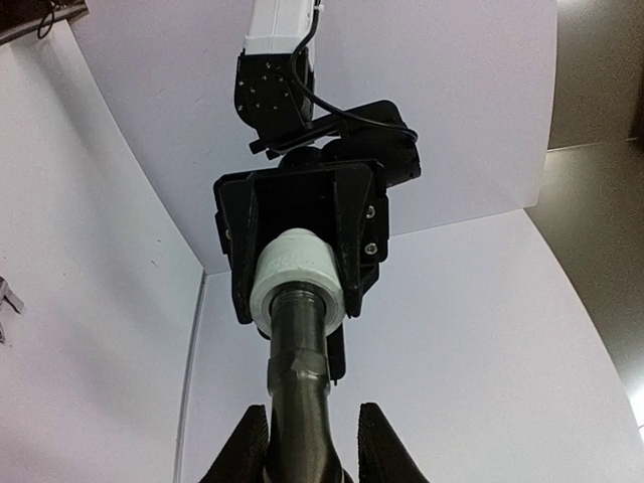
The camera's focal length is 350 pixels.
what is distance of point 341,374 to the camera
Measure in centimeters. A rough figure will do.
Roughly 22cm
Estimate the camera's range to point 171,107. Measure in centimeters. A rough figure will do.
Roughly 63cm
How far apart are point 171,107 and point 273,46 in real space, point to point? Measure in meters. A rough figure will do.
Roughly 0.48m
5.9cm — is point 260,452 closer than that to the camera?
No
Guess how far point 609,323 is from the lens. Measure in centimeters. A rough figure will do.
Roughly 58cm
